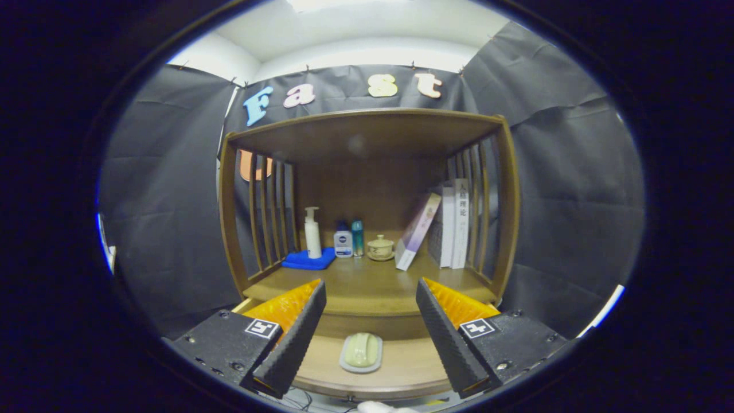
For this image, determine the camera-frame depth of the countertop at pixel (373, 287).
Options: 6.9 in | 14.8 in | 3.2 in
14.8 in
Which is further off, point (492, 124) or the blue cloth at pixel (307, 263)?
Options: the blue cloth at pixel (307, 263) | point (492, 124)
the blue cloth at pixel (307, 263)
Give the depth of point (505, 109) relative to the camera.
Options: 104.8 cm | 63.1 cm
63.1 cm
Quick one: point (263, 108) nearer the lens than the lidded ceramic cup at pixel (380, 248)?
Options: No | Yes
No
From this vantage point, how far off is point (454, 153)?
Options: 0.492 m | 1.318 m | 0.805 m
0.492 m
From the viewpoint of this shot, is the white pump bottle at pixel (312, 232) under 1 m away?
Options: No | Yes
Yes
